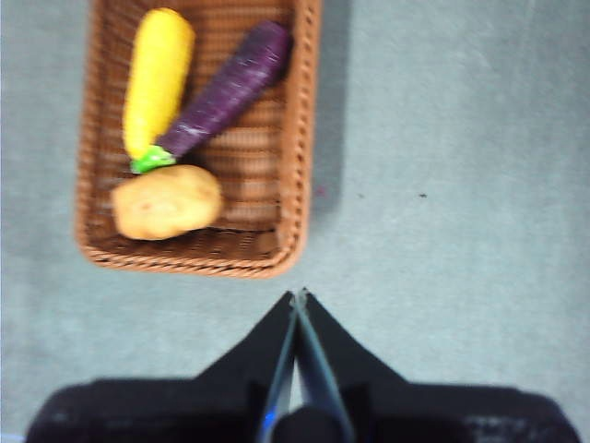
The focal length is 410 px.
- Splitting the image down the middle, would the left piece hold less or more of the orange-brown potato than the right piece?
= more
- Of the two sideways gaps around the orange-brown potato, is the gap to the left border the larger one?
= no
